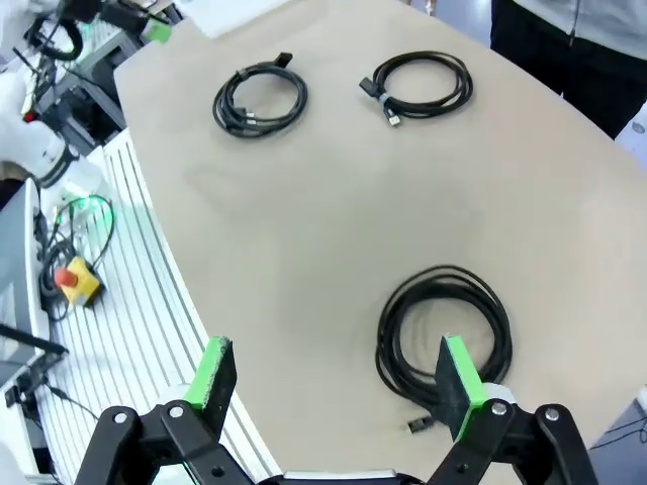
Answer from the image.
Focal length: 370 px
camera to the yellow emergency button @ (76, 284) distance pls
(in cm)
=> The depth of the yellow emergency button @ (76, 284) is 62.3 cm.
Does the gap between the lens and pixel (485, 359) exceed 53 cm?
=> no
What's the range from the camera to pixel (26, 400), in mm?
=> The range from the camera to pixel (26, 400) is 581 mm.
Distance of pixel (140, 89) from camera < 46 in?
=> yes
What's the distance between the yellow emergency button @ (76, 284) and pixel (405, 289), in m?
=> A straight line from the yellow emergency button @ (76, 284) to pixel (405, 289) would be 0.645 m long.
